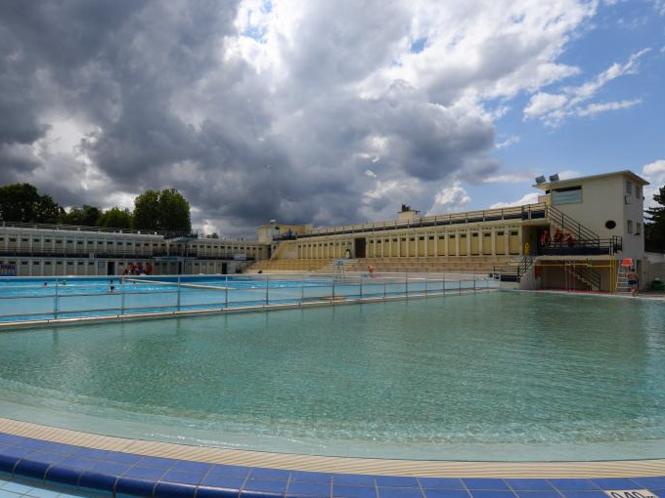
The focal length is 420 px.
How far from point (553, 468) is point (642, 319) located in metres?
12.9

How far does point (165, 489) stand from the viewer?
2.46m

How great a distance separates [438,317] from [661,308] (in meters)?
10.9

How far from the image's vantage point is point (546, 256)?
2976 centimetres

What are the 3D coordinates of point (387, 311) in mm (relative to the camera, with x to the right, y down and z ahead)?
(1738, 2051, 13932)

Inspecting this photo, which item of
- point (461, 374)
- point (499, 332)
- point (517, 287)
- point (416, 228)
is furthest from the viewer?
point (416, 228)

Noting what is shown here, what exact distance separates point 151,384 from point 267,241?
196ft

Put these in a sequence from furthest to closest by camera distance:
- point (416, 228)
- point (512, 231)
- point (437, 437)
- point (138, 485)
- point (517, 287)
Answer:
point (416, 228)
point (512, 231)
point (517, 287)
point (437, 437)
point (138, 485)

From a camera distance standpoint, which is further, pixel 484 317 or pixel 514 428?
pixel 484 317

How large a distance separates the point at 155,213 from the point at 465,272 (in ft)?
174

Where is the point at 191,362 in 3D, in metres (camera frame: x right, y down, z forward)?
(-2.09, 1.68, 6.02)

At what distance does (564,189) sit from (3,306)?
34.8 metres

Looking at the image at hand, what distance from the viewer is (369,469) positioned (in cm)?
284

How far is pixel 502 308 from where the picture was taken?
16.2 meters

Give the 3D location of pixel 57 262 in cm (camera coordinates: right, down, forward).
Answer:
(-3006, 146, 4333)

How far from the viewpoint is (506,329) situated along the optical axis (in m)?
10.5

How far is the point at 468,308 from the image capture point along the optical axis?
1591 cm

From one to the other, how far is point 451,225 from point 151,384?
37.2m

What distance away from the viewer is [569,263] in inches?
1174

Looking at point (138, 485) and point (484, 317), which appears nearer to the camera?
point (138, 485)

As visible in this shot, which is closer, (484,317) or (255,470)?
(255,470)

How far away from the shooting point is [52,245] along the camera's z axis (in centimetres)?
4360

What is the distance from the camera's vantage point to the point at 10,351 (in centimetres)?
631
